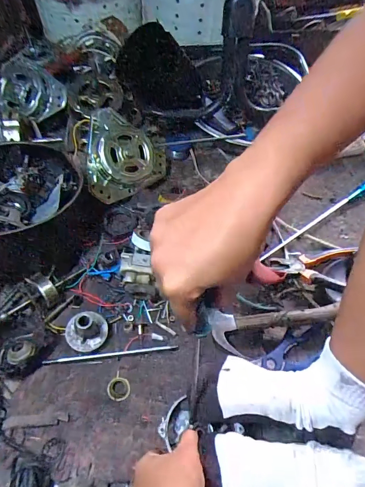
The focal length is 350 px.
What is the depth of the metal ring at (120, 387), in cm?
46.6
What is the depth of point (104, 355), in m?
0.487
